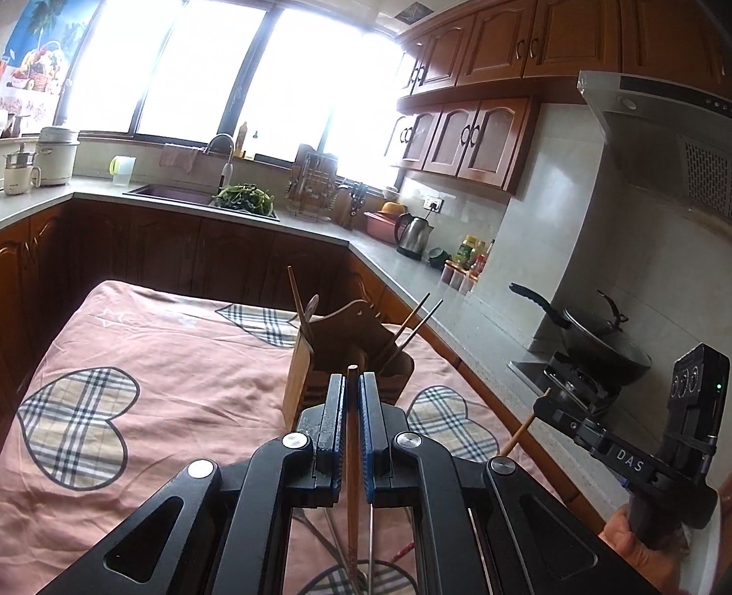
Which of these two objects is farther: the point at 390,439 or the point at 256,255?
the point at 256,255

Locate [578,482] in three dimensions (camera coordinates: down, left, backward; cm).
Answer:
(31.9, -38.1, -36.7)

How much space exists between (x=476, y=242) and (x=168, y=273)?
1.482 meters

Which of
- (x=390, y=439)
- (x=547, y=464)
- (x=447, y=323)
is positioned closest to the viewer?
(x=390, y=439)

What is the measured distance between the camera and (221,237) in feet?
4.068

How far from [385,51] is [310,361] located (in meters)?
2.364

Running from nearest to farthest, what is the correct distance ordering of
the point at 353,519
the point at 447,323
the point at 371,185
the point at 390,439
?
the point at 390,439
the point at 353,519
the point at 447,323
the point at 371,185

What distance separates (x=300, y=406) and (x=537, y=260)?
0.885 meters

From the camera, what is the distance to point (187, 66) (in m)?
1.317

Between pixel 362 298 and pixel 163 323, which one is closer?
pixel 163 323

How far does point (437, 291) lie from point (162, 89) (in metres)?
2.080

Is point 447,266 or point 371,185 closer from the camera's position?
point 447,266

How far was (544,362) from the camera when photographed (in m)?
0.804

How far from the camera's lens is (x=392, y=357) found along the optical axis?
0.414 m

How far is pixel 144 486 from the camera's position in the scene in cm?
20.4

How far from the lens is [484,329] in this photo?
0.908 m

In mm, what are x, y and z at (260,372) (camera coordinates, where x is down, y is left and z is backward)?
(119, 167, -457)

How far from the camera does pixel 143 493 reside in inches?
7.74

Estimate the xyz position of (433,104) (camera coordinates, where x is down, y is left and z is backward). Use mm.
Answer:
(-1065, -385, -1428)

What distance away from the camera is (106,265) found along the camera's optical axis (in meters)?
1.050

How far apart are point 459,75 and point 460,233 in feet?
2.724

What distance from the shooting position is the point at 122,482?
0.193m

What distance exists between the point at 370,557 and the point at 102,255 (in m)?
1.531
